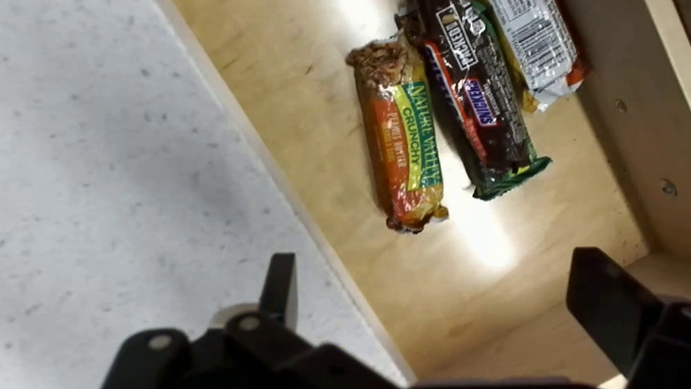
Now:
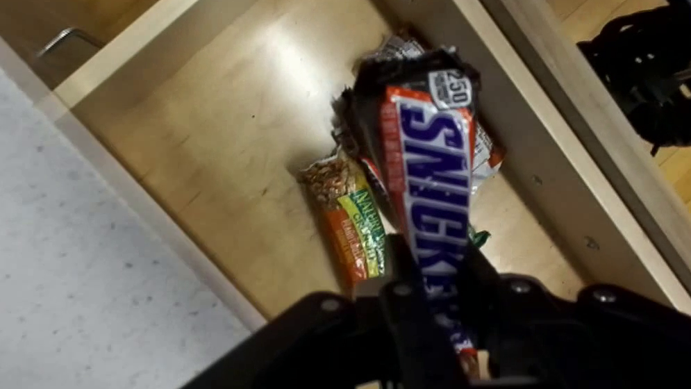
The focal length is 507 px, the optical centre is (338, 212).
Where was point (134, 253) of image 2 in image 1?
[152, 63]
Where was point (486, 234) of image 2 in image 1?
[545, 162]
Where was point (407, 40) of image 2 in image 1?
out of view
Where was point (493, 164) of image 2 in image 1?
[571, 82]
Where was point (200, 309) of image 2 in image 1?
[219, 146]
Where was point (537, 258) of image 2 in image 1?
[597, 201]
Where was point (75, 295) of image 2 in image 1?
[79, 102]
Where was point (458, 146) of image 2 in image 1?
moved
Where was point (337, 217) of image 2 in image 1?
[385, 108]
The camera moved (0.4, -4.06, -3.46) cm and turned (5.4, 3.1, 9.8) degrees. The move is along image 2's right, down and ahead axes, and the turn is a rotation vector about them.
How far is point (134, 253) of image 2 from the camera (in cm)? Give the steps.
Match in image 1: (152, 63)
Lens distortion: small
Corrected for the turn = (152, 63) rotated by (-5.4, -3.1, -9.8) degrees = (106, 147)
Disparity in y = 147 - 253 = -106 px
Pixels from centre = 147 - 212 = -65 px
Depth = (focal length * move down - pixels from centre * move ahead) / disparity = (507 * (-4.06) - (-65) * (-3.46)) / (-106) = (-2058.42 - 224.9) / (-106) = -2283.32 / (-106) = 21.5 cm
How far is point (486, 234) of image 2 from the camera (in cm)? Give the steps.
Match in image 1: (545, 162)
Lens distortion: small
Corrected for the turn = (545, 162) rotated by (-5.4, -3.1, -9.8) degrees = (505, 179)
Disparity in y = 179 - 234 = -55 px
Pixels from centre = 179 - 212 = -33 px
Depth = (focal length * move down - pixels from centre * move ahead) / disparity = (507 * (-4.06) - (-33) * (-3.46)) / (-55) = (-2058.42 - 114.18) / (-55) = -2172.6 / (-55) = 39.5 cm
